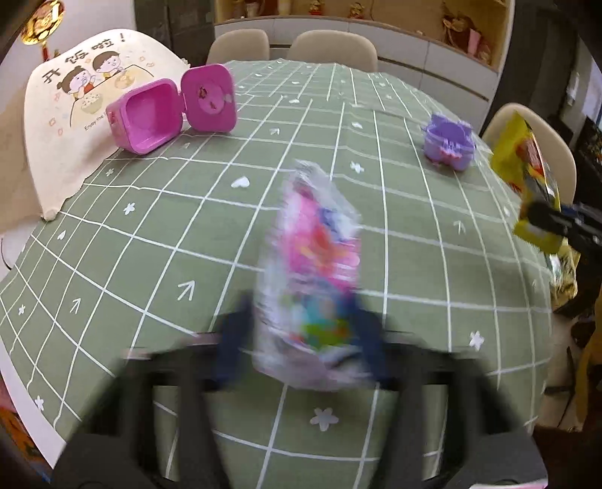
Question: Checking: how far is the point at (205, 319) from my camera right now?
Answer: 118 millimetres

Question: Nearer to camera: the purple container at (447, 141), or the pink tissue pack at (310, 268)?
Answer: The pink tissue pack

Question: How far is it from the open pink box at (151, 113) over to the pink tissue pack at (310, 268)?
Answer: 273 millimetres

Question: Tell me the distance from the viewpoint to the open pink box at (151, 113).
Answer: 208 millimetres

